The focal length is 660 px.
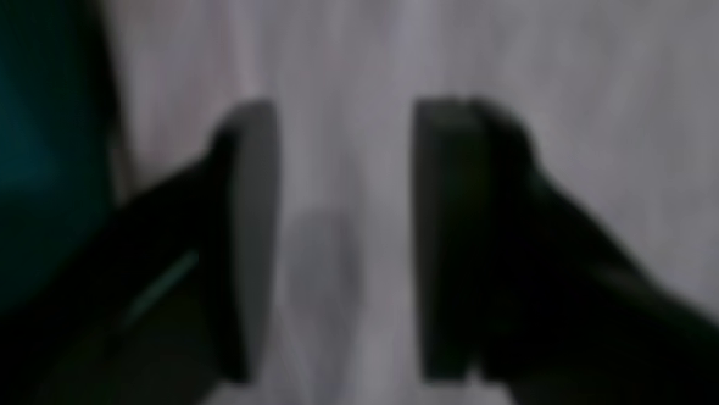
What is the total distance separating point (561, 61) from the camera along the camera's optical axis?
150mm

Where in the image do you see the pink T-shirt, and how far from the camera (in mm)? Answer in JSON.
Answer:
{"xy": [673, 62], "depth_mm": 155}

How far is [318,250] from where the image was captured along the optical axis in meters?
0.14

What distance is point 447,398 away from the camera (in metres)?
0.15

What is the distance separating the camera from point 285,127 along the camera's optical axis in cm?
14.0

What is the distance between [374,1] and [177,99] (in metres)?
0.05

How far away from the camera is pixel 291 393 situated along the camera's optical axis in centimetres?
14.7

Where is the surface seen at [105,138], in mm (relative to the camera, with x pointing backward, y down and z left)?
(-134, -13, 51)

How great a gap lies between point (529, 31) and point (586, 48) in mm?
14

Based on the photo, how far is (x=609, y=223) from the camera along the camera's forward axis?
15.6 cm

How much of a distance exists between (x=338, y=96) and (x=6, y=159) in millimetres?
67

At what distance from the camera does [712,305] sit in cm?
16.4

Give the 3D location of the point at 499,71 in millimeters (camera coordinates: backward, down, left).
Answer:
(-147, -29, -31)

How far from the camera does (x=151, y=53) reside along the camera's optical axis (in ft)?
0.44

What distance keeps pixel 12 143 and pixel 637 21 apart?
137mm
